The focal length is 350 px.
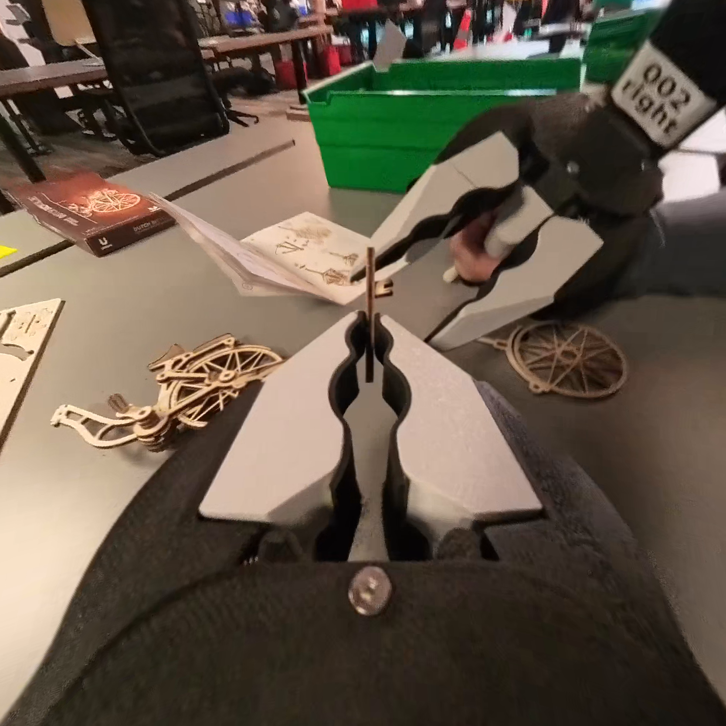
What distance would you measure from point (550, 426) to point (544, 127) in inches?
5.97

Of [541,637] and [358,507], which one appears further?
[358,507]

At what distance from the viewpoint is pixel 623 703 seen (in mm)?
41

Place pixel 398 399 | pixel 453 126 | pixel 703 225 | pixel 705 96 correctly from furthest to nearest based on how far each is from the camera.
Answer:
pixel 453 126
pixel 703 225
pixel 705 96
pixel 398 399

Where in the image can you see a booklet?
(291, 259)

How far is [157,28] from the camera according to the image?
1554 millimetres

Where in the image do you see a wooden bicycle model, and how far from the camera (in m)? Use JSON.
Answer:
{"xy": [182, 386], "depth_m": 0.215}

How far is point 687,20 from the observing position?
12.3cm

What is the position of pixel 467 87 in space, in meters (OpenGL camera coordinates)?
(0.145, 0.382, -0.469)

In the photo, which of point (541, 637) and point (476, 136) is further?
point (476, 136)

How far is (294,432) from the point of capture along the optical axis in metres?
0.082

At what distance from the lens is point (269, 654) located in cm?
4.6

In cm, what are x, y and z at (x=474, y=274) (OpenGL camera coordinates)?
(7.6, 6.1, -23.5)

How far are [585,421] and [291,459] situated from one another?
180 millimetres

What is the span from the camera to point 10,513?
182 mm

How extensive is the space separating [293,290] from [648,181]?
20.4 cm

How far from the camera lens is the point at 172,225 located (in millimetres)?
401

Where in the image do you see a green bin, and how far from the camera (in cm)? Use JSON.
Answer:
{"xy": [408, 128], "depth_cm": 35.8}

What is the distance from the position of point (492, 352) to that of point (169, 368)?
0.210m

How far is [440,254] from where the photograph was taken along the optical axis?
1.048 ft
